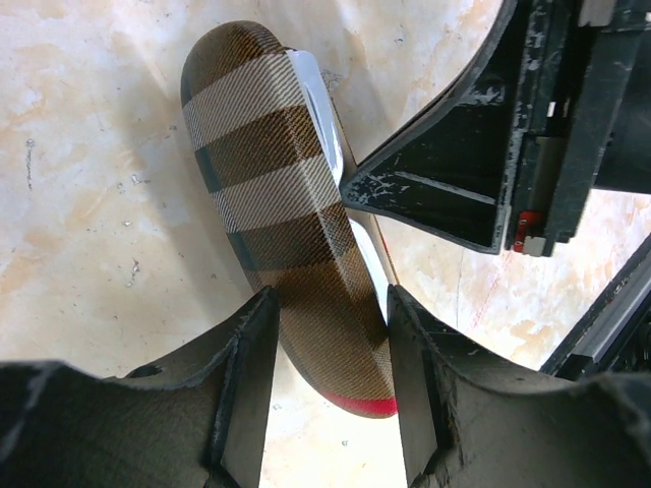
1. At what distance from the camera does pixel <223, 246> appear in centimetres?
18.9 cm.
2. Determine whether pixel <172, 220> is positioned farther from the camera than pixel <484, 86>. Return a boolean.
True
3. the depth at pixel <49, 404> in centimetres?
3.5 cm.
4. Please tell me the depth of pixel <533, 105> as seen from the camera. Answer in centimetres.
12.6 cm.
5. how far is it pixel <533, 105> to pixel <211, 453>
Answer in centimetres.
13.1 cm.
